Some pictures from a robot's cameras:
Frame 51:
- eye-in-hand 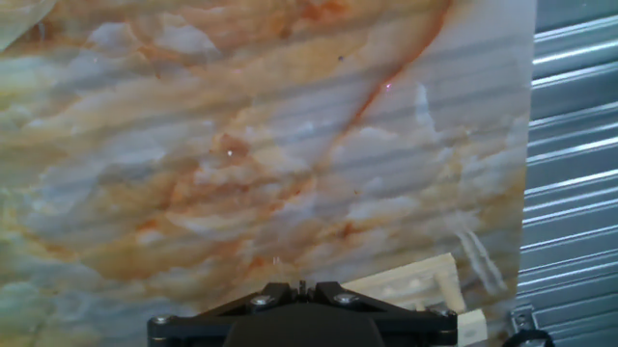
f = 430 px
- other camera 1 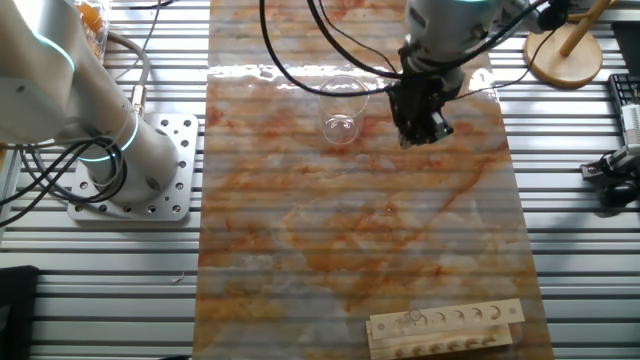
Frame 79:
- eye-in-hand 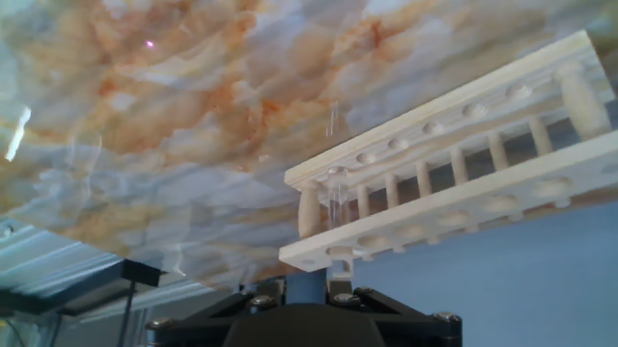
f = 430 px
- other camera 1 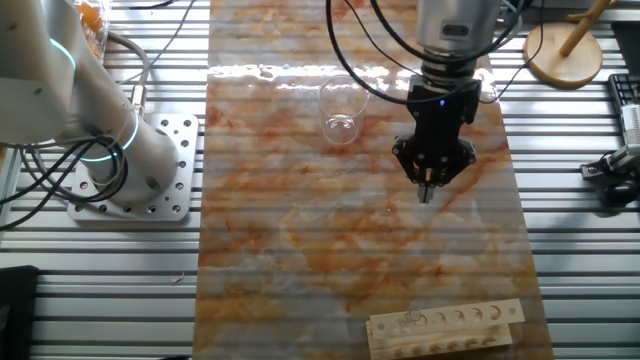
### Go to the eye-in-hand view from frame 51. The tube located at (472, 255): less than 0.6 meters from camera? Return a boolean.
True

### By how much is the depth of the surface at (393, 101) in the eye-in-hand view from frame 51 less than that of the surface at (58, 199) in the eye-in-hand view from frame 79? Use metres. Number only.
0.086

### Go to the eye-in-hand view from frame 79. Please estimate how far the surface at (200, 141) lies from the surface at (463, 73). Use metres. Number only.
0.200

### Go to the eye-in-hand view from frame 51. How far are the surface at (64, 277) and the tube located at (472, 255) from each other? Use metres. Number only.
0.403

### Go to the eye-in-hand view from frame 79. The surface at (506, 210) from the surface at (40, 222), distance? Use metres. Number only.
0.460

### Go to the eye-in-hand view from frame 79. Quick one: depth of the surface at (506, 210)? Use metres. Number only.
0.257

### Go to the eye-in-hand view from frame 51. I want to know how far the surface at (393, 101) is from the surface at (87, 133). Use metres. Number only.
0.233

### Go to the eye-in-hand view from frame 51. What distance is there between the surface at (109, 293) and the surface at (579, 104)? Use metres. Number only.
0.461

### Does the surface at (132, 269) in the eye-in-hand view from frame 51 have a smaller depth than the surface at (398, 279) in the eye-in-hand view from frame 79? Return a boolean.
True

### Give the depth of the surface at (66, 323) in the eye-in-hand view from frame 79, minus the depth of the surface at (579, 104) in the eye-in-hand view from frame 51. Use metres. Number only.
0.403

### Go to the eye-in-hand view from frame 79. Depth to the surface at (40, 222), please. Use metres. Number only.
0.471

